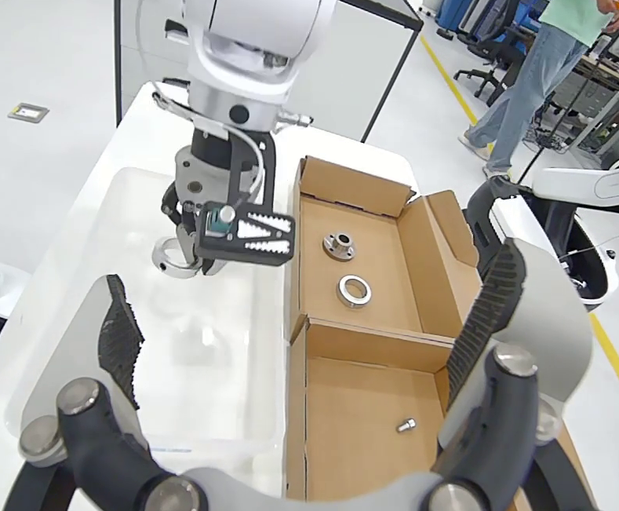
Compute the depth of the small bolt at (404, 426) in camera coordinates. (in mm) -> 439
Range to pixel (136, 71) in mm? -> 1012
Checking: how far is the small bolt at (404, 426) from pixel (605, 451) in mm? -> 1566
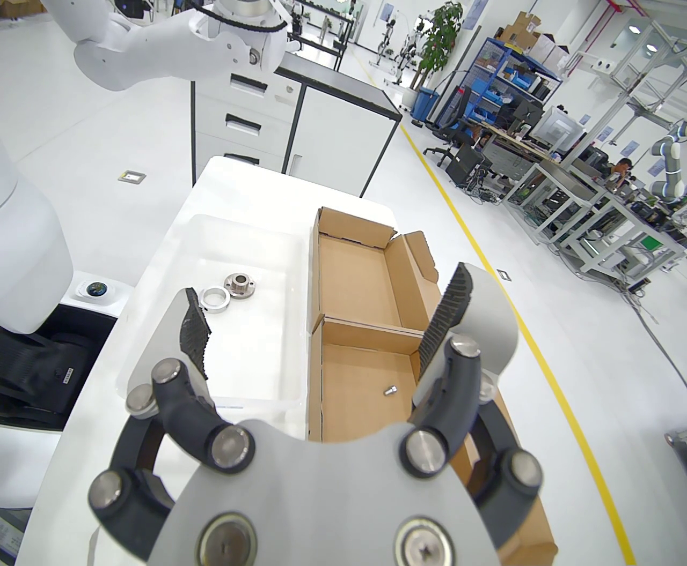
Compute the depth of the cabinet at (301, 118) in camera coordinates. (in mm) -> 948
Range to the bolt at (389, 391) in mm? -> 439
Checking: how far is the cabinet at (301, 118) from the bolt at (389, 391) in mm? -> 955
